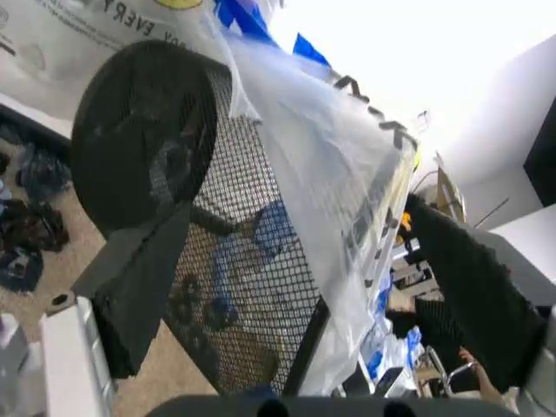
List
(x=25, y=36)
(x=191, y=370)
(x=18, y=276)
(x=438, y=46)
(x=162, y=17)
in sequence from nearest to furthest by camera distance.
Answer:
(x=25, y=36)
(x=162, y=17)
(x=18, y=276)
(x=438, y=46)
(x=191, y=370)

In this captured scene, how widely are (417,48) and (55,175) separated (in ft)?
2.052

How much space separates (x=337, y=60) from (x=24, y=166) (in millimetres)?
503

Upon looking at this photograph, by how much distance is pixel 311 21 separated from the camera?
395mm

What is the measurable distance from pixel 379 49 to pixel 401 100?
0.145 metres

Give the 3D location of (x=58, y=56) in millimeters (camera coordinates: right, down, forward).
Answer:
(-198, -104, 254)

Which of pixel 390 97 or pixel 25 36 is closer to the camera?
pixel 25 36

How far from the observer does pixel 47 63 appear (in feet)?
0.832

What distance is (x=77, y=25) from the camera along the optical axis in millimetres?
243

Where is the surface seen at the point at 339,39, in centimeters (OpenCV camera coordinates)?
(9.7, -19.6, 42.9)

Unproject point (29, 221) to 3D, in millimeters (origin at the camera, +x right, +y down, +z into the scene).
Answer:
(-362, 12, 411)

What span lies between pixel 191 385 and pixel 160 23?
1.698 ft

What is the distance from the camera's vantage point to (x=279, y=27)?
37.5 centimetres

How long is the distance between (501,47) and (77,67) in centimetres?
67.8

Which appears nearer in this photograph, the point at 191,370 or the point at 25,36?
the point at 25,36

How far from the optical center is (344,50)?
446 millimetres

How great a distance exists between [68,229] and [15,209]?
73 mm

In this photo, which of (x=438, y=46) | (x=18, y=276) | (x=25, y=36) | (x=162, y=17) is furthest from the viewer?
(x=438, y=46)

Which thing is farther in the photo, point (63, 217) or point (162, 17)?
point (63, 217)

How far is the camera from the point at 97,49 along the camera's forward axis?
10.81 inches

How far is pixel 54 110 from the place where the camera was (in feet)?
0.959

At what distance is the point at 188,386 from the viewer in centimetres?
58.5

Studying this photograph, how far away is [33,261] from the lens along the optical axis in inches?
16.08
